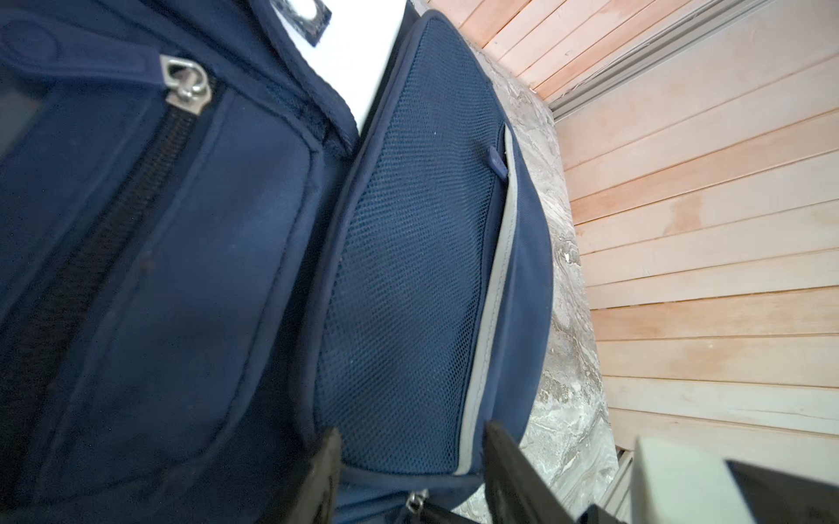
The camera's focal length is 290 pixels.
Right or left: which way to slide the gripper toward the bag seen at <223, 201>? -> left
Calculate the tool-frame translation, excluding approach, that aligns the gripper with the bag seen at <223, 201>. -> 0.058 m left, 0.064 m up
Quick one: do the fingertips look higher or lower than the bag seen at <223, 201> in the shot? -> lower
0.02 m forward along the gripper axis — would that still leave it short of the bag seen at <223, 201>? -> yes
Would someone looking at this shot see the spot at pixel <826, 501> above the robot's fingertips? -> no
